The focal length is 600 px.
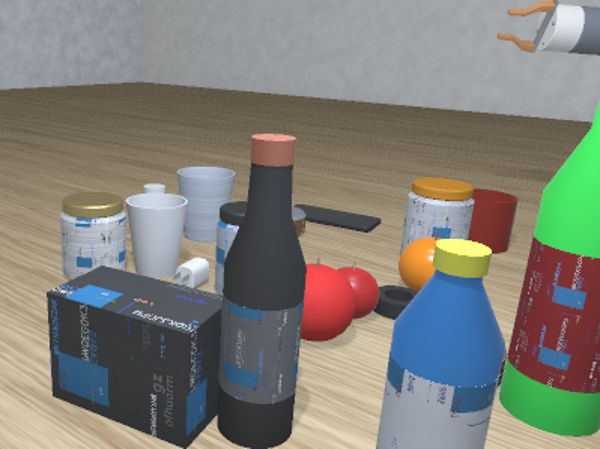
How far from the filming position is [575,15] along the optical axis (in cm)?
100.4

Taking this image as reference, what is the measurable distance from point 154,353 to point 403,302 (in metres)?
0.349

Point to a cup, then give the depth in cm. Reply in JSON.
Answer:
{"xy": [157, 232], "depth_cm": 71.6}

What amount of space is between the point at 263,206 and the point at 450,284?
5.01 inches

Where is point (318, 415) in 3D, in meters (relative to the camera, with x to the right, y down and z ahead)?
(0.013, 0.159, 0.501)

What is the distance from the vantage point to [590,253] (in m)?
0.477

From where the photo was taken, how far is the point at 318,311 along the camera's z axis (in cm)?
58.5

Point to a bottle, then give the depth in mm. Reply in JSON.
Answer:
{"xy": [438, 397], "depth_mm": 363}

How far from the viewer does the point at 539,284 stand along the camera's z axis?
506 millimetres

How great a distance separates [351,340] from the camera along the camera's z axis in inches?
25.05

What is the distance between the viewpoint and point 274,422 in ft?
1.464

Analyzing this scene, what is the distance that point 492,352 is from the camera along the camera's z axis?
0.361 metres

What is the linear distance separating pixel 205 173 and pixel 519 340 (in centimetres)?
54.6

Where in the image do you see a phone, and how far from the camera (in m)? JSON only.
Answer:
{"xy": [339, 218], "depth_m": 1.043}

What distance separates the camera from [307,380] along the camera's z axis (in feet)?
1.805

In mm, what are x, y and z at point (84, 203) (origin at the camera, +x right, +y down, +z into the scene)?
(-259, -25, 684)

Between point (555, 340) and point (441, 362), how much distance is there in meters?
0.185
